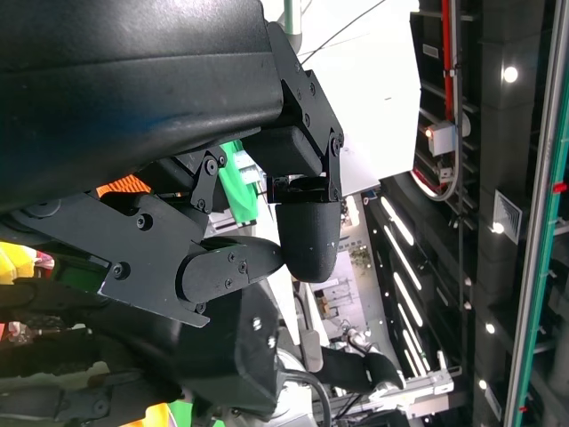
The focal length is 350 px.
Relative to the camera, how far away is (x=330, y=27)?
1707 millimetres

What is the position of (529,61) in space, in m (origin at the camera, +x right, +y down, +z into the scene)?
(2.237, -1.428, 3.209)

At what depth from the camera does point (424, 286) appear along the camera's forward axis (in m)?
6.25

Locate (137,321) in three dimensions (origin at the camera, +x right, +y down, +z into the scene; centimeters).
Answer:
(-11.1, 7.8, 25.0)

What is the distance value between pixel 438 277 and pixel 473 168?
2307 mm

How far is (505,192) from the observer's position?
3962mm

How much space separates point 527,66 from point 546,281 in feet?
7.48

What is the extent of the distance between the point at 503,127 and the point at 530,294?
176.9cm

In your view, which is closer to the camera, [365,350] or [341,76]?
[341,76]

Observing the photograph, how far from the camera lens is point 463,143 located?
4555 mm

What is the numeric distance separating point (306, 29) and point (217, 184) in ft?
3.57

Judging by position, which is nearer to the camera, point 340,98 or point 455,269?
point 340,98

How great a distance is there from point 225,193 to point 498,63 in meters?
3.43

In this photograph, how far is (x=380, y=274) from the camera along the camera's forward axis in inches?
254.82

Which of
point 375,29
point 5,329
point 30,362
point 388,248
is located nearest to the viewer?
point 30,362

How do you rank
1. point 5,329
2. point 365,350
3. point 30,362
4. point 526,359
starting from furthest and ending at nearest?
point 526,359
point 365,350
point 5,329
point 30,362

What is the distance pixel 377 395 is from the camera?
2.24 meters

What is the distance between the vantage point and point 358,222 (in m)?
6.40

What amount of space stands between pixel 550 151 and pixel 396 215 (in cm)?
359.5

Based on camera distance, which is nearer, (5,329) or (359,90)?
(5,329)

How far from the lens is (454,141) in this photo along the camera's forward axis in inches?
181.36

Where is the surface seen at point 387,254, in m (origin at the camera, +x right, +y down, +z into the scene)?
(1.787, 0.749, 6.432)

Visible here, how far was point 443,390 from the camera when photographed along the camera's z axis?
236.1cm
